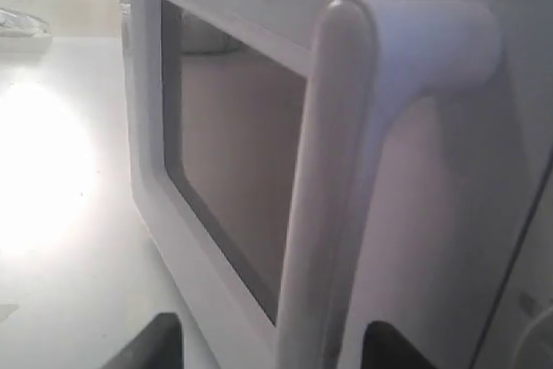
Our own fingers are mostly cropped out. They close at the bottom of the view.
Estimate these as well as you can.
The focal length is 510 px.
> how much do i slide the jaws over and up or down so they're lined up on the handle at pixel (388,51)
right: 0.018 metres, then up: 0.068 metres
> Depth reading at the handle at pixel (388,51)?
around 0.081 metres
